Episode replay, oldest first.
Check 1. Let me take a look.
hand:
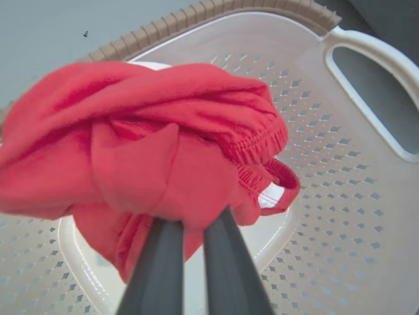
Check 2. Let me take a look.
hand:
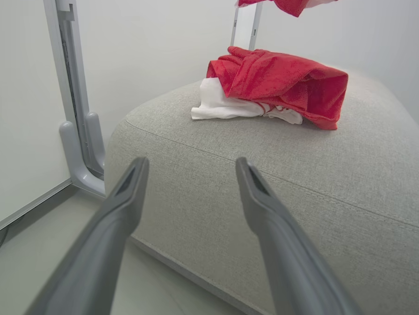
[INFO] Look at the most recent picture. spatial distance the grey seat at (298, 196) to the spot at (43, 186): 0.581 m
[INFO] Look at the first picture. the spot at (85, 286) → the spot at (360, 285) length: 0.240 m
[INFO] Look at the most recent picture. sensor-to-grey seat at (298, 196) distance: 0.268 m
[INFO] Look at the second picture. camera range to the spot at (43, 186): 0.541 m
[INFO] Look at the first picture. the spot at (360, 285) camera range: 0.169 m
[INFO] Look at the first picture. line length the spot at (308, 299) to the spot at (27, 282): 0.222 m
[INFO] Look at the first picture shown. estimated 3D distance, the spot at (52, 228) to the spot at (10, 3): 0.281 m
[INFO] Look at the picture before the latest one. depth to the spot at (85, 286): 0.220 m
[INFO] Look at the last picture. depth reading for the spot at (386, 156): 0.298 m
